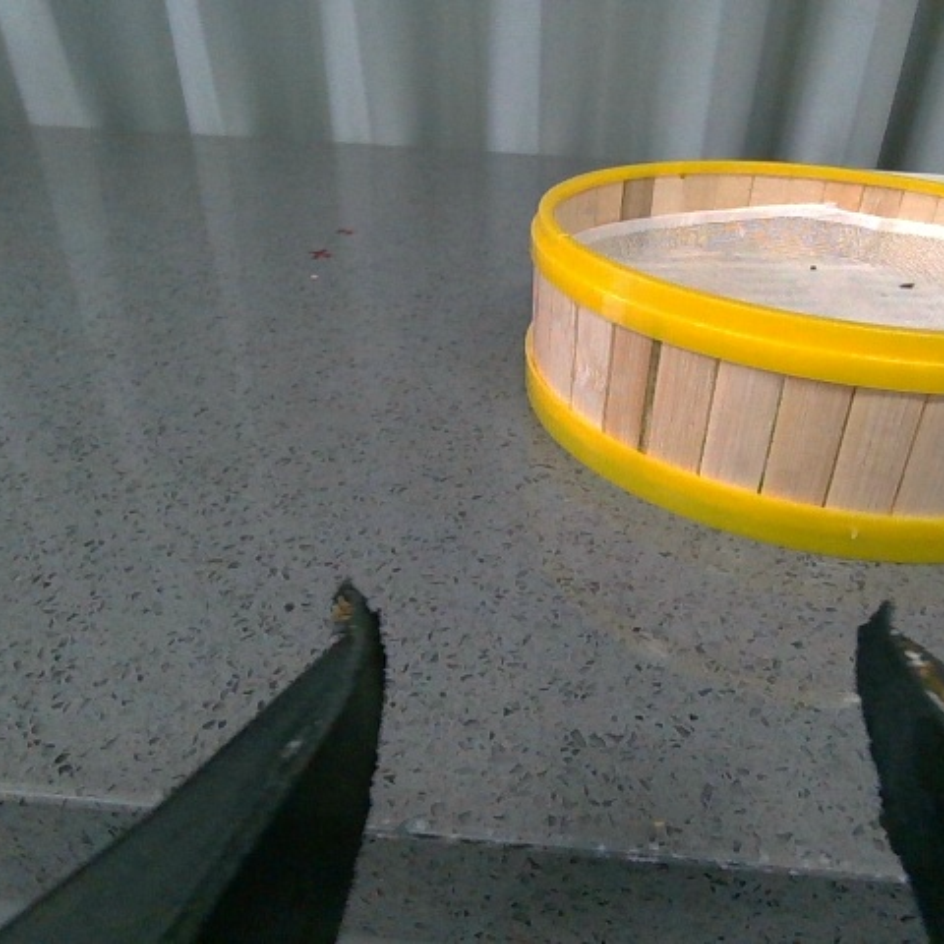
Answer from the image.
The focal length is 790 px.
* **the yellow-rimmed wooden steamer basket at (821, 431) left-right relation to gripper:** right
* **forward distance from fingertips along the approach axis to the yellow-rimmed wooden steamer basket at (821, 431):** 4.2 inches
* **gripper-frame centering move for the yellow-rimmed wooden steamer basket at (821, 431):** right: 2.5 inches, down: 0.8 inches
